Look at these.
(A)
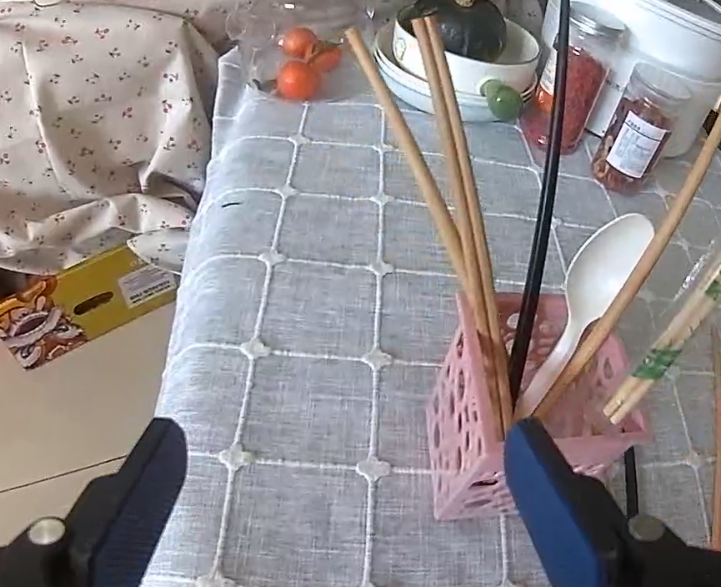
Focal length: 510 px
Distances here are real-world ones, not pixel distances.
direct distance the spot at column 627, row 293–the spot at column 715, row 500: 7.4 in
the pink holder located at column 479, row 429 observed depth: 7.2 in
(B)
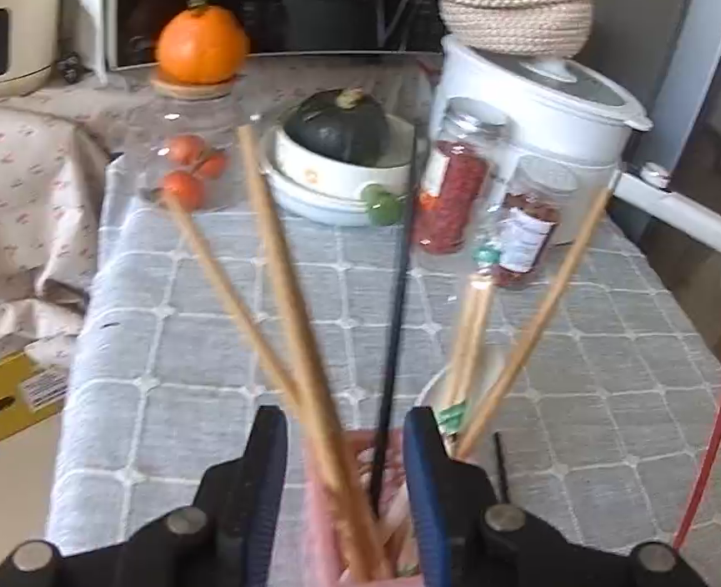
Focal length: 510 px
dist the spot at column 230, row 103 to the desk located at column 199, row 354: 9.6 in
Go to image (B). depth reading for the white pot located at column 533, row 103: 16.9 in
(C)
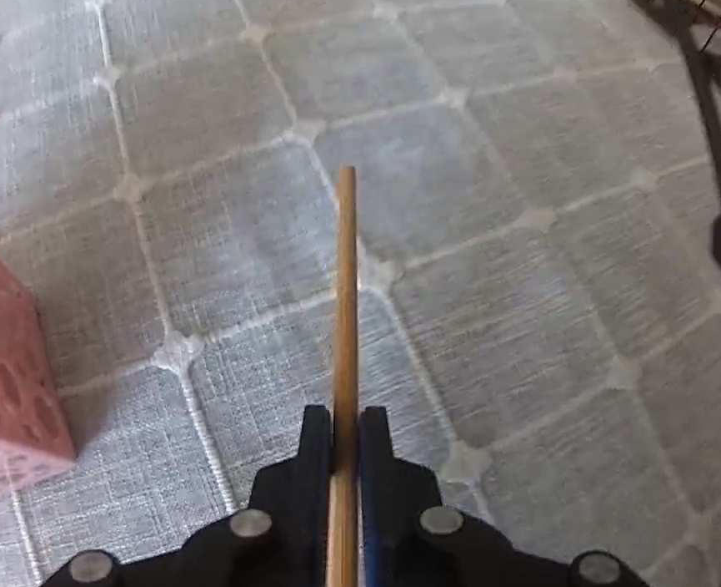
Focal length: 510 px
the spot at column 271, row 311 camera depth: 6.7 in
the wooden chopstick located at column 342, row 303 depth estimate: 5.4 in
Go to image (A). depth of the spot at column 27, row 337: 21.6 in
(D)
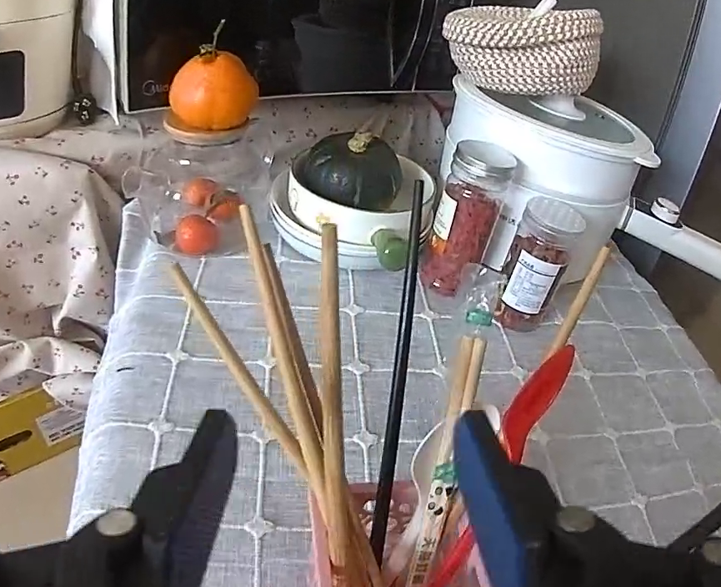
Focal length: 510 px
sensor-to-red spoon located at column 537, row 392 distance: 7.5 in
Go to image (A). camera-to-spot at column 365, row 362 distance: 11.9 in
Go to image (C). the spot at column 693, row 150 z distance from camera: 9.0 in
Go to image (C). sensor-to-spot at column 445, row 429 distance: 6.3 in
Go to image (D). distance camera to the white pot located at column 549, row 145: 17.1 in
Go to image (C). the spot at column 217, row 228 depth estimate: 7.1 in
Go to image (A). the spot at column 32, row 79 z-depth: 15.9 in
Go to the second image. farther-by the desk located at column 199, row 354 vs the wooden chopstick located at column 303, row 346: 6.7 in
